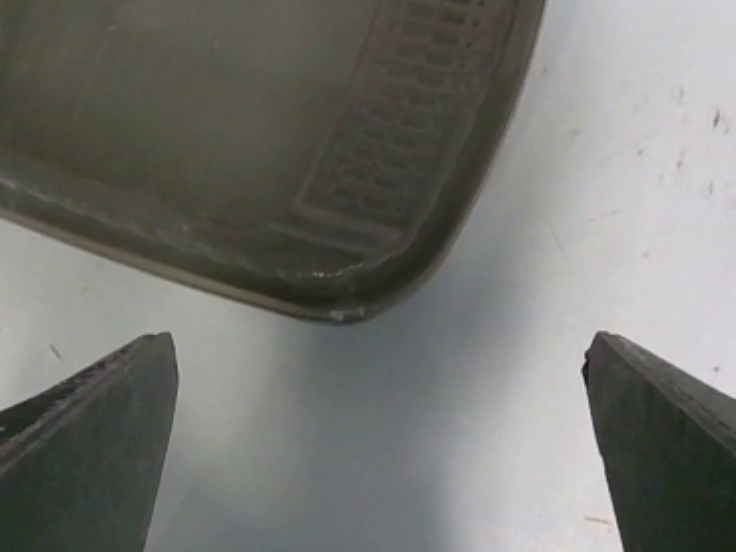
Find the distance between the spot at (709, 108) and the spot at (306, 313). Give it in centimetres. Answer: I'd say 23.3 centimetres.
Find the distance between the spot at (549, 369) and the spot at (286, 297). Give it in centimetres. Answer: I'd say 14.0 centimetres.
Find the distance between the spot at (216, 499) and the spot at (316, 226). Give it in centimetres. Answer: I'd say 16.5 centimetres.
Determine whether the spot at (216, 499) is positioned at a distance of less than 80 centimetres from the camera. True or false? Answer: True
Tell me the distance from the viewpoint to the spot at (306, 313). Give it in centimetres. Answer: Approximately 35.6 centimetres.
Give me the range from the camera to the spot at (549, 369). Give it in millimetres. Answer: It's roughly 392 millimetres from the lens.
